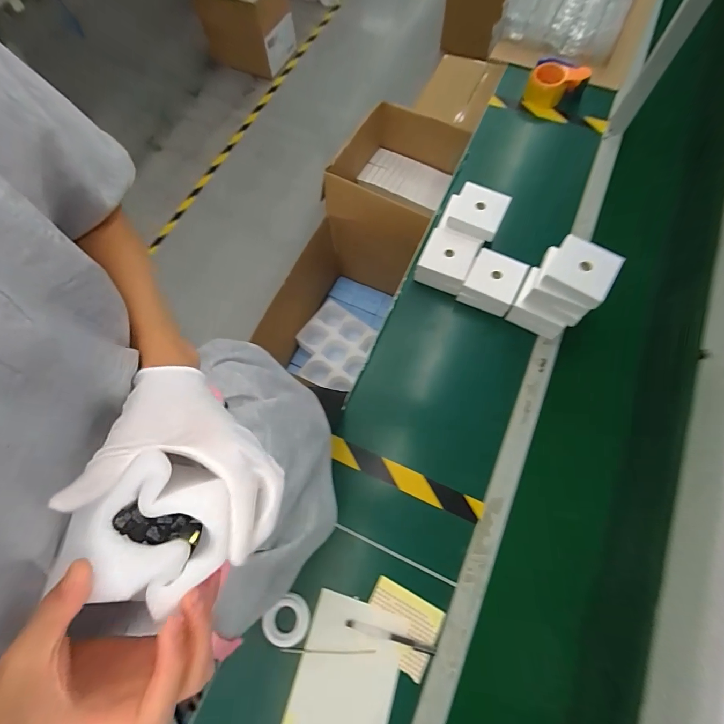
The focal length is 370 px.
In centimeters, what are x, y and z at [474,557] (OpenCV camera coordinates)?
(18.9, 32.9, 63.0)

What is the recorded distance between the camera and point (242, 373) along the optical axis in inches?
18.49

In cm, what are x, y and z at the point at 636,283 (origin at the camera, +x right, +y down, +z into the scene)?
(61.2, -17.4, 83.5)

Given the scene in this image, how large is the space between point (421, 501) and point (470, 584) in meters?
0.147

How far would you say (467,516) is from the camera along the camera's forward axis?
653mm

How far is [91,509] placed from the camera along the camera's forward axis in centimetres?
21.4

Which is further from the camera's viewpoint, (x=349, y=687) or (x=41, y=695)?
(x=349, y=687)

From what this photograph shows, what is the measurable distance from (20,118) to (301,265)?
4.300 feet

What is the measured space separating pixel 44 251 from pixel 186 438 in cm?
13.8

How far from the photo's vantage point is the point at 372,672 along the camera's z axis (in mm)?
579

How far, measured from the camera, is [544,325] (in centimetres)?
73.3

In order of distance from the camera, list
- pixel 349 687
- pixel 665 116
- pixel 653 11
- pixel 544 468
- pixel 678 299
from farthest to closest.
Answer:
pixel 653 11, pixel 665 116, pixel 678 299, pixel 544 468, pixel 349 687

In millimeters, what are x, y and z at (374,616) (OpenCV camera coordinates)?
(19, 410, 603)

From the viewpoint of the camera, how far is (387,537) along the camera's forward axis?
0.644 metres

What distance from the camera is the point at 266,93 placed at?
2.355 m

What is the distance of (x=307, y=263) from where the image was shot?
4.965ft

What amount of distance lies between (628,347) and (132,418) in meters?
0.985

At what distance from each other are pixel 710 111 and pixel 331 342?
1129 mm

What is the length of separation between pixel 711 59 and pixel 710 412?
89.2 cm

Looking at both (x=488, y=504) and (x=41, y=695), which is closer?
(x=41, y=695)

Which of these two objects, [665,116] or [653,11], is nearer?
[665,116]

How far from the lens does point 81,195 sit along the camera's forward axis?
294 mm

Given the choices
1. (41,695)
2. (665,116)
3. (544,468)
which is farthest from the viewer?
(665,116)
